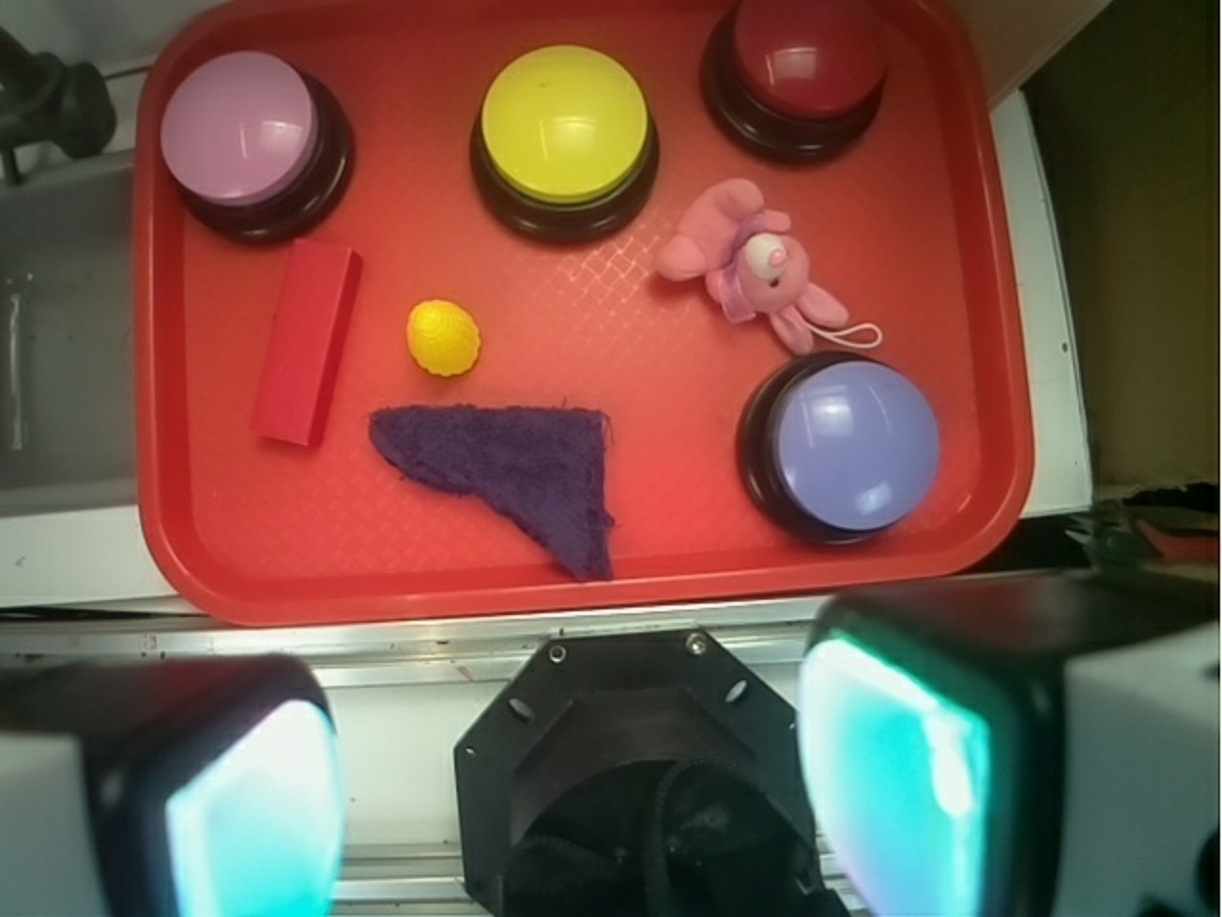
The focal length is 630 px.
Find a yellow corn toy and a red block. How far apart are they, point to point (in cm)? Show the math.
Yellow corn toy: at (442, 337), depth ≈ 28.0 cm
Red block: at (308, 344), depth ≈ 28.8 cm
Difference across the image ≈ 6.4 cm
Depth difference = 28.8 − 28.0 = 0.8 cm
Straight-line distance = √(difference across the image² + depth difference²) = √(6.4² + 0.8²) = 6.4 cm
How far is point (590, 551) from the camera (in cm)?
28.8
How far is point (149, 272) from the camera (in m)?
0.289
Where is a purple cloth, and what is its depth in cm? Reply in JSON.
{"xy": [512, 470], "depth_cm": 29.1}
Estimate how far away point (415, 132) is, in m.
0.305
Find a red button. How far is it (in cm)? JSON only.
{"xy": [799, 56], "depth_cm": 27.4}
